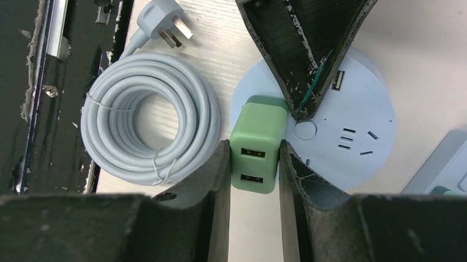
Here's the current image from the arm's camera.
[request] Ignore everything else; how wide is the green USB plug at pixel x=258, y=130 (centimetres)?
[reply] about 2.5 cm
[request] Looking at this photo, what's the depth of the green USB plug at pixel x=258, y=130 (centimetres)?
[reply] about 13.4 cm
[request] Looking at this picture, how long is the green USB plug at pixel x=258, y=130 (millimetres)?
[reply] about 56 mm
